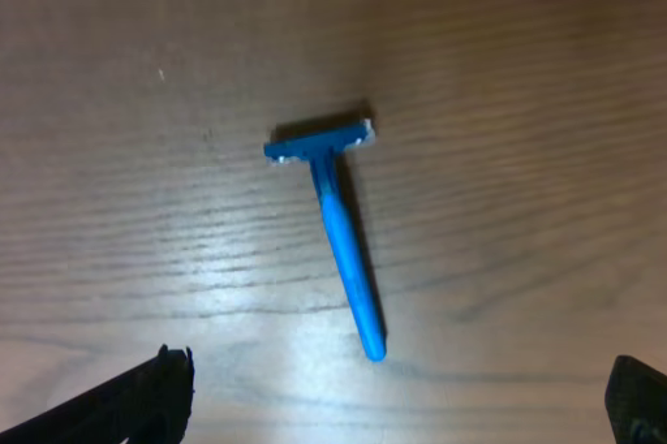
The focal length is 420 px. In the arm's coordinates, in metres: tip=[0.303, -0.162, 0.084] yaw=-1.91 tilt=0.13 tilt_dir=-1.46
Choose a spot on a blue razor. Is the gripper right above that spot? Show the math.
Blue razor: pixel (315, 149)
Where the gripper would land: (372, 229)
Offset right in the image ≈ -0.021 m
Offset up in the image ≈ 0.038 m
Image right, in the arm's axes = (cos(yaw), sin(yaw)) = (cos(-1.91), sin(-1.91)) = (-0.333, -0.943)
Image up, in the arm's axes = (-sin(yaw), cos(yaw)) = (0.943, -0.333)
Move = offset right × image right + offset up × image up = -0.021 × (-0.333, -0.943) + 0.038 × (0.943, -0.333) = (0.043, 0.007) m
New position = tip + move = (0.303, -0.162) + (0.043, 0.007) = (0.346, -0.155) m
Length of the move = √(0.043² + 0.007²) = 0.044 m
Lined up (within 0.02 m)? 0.044 ≥ 0.02, so no
